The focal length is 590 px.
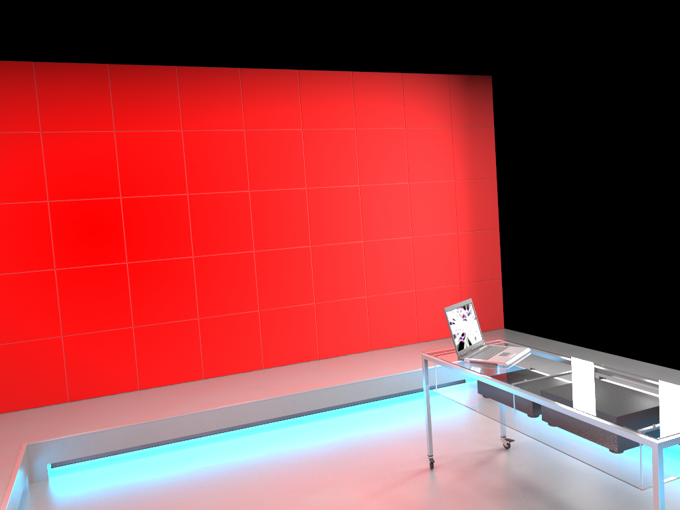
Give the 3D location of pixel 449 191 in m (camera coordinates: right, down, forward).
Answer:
(1.04, -0.60, 5.61)

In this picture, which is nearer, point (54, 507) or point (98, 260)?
point (54, 507)

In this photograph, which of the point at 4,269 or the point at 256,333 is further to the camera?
the point at 256,333

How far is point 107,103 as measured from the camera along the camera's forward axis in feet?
14.5

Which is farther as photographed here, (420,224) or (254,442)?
(420,224)

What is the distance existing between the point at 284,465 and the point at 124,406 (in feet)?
4.42

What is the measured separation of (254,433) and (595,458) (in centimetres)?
251

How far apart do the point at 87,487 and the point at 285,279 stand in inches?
85.7

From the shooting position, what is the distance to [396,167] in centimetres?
538

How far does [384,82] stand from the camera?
17.4 feet

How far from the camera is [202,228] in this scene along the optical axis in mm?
4728

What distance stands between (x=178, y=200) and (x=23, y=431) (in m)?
1.94

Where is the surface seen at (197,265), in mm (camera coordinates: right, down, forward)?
(-1142, 83, 4722)

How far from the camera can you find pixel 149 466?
12.3 ft

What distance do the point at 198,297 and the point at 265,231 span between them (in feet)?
2.53

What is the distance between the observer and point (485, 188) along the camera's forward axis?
5.76m

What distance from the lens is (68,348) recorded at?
4.38 m

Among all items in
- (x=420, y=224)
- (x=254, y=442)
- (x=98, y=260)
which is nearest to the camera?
(x=254, y=442)

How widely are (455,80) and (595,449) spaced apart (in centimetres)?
401

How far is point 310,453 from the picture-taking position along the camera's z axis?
3.77m

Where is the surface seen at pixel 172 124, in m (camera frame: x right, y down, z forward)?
(-1.31, -1.02, 4.60)

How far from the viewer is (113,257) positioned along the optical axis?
176 inches

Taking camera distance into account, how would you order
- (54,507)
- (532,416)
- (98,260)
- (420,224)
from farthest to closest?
(420,224)
(98,260)
(54,507)
(532,416)
